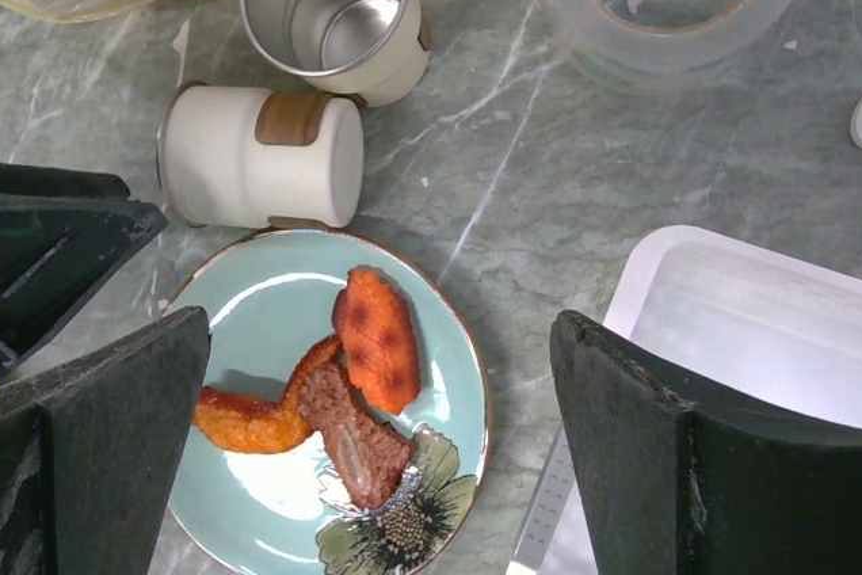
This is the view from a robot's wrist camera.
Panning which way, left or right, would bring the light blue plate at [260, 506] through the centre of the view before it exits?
Left.
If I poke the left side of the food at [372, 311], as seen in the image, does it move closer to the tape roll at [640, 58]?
Yes.
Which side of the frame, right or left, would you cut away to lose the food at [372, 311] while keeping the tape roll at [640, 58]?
Left.
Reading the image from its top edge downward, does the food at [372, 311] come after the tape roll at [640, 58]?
Yes.
